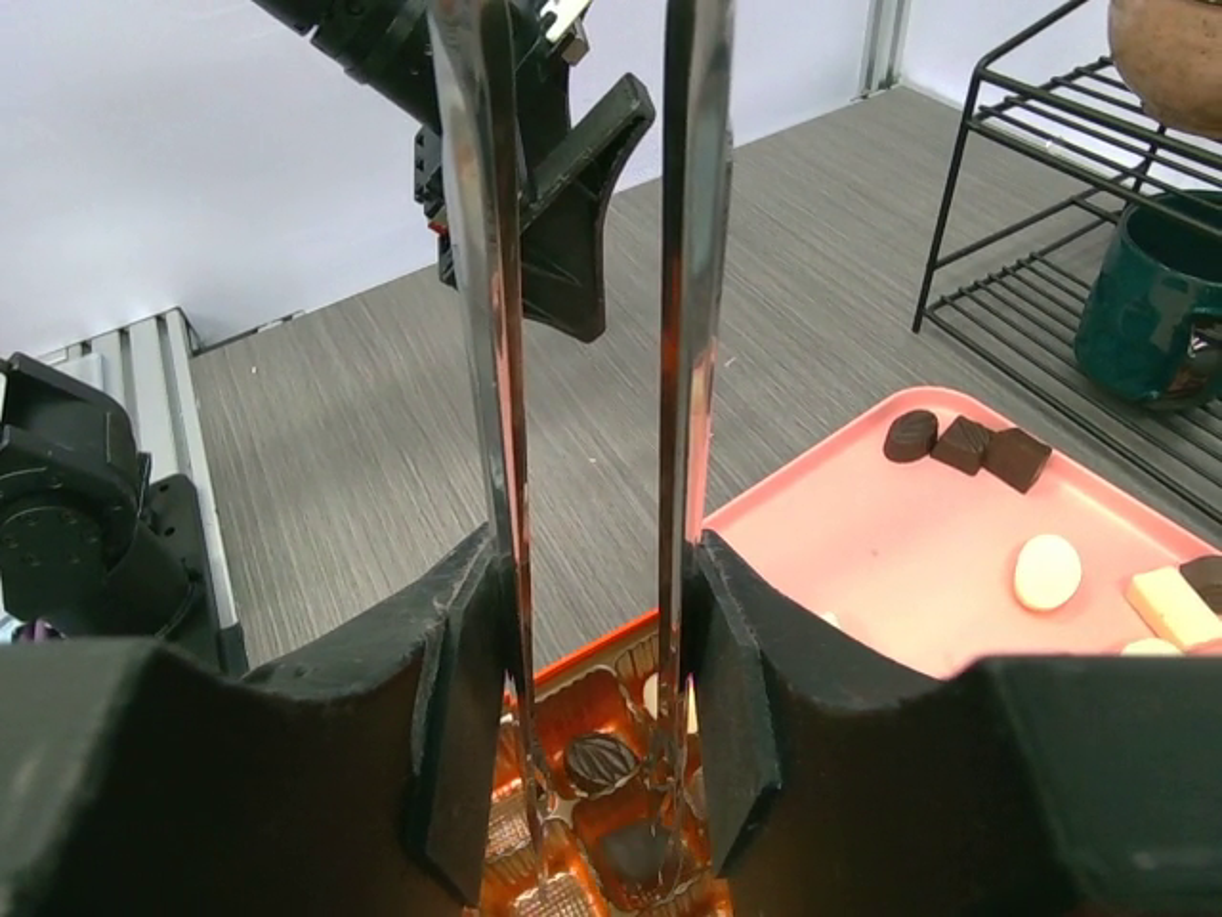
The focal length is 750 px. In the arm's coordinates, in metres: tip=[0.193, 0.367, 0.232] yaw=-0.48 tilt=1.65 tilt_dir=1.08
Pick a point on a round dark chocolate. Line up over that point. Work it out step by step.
Round dark chocolate: pixel (913, 430)
Going straight down, the gripper lands at: (666, 857)
Offset right in the image: about 0.149 m
Offset up in the image: about 0.210 m
Image right, in the arm's axes = (cos(yaw), sin(yaw)) = (cos(-0.48), sin(-0.48)) = (0.887, -0.462)
Image up, in the arm's axes = (-sin(yaw), cos(yaw)) = (0.462, 0.887)
Move = offset right * image right + offset up * image up = 0.149 * (0.887, -0.462) + 0.210 * (0.462, 0.887) = (0.229, 0.117) m
Target = tip + move = (0.193, 0.367) + (0.229, 0.117) = (0.422, 0.484) m
Length of the move = sqrt(0.229^2 + 0.117^2) = 0.257 m
Already lined up (within 0.02 m)? 0.257 >= 0.02, so no
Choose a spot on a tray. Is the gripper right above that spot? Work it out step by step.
Tray: pixel (892, 549)
Going straight down, the gripper lands at: (666, 857)
Offset right in the image: about 0.122 m
Offset up in the image: about 0.144 m
Image right, in the arm's axes = (cos(yaw), sin(yaw)) = (cos(-0.48), sin(-0.48)) = (0.887, -0.462)
Image up, in the arm's axes = (-sin(yaw), cos(yaw)) = (0.462, 0.887)
Move = offset right * image right + offset up * image up = 0.122 * (0.887, -0.462) + 0.144 * (0.462, 0.887) = (0.175, 0.071) m
Target = tip + move = (0.193, 0.367) + (0.175, 0.071) = (0.368, 0.438) m
Length of the move = sqrt(0.175^2 + 0.071^2) = 0.189 m
Lined up (within 0.02 m)? 0.189 >= 0.02, so no
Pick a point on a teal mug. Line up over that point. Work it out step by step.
Teal mug: pixel (1148, 344)
Going straight down, the gripper lands at: (666, 857)
Offset right in the image: about 0.262 m
Offset up in the image: about 0.216 m
Image right, in the arm's axes = (cos(yaw), sin(yaw)) = (cos(-0.48), sin(-0.48)) = (0.887, -0.462)
Image up, in the arm's axes = (-sin(yaw), cos(yaw)) = (0.462, 0.887)
Move = offset right * image right + offset up * image up = 0.262 * (0.887, -0.462) + 0.216 * (0.462, 0.887) = (0.332, 0.071) m
Target = tip + move = (0.193, 0.367) + (0.332, 0.071) = (0.525, 0.438) m
Length of the move = sqrt(0.332^2 + 0.071^2) = 0.340 m
Already lined up (within 0.02 m)? 0.340 >= 0.02, so no
